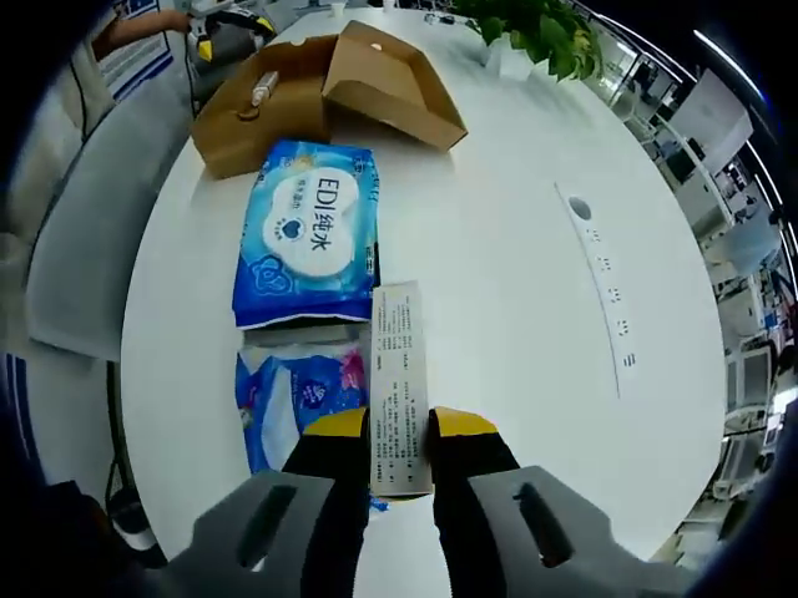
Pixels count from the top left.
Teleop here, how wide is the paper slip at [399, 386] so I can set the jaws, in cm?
The paper slip at [399, 386]: about 2.5 cm.

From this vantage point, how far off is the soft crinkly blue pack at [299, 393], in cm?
It's 13.6 cm away.

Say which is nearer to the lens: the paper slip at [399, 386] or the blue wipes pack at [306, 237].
That's the paper slip.

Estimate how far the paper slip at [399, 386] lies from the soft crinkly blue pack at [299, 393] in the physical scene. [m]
That's roughly 0.063 m.

